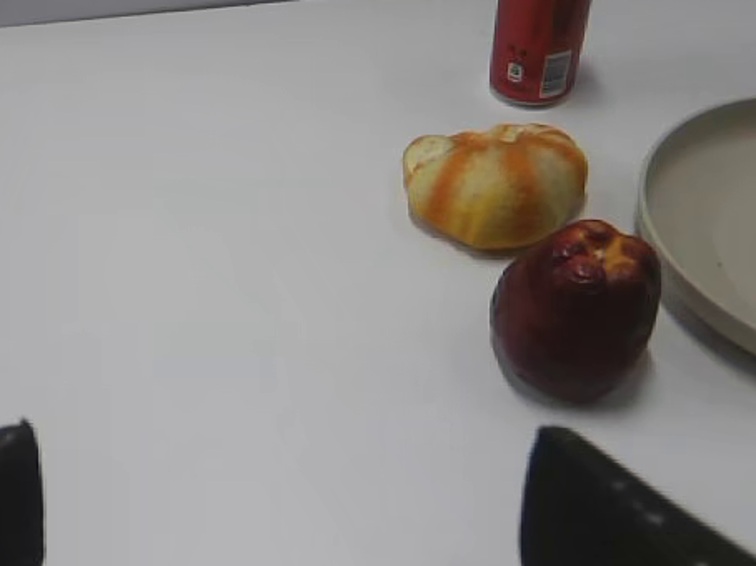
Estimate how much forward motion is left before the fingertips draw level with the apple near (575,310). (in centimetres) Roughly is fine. 22
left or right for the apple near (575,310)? right
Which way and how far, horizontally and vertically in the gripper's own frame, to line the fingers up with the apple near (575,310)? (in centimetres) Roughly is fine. right: 13, down: 7
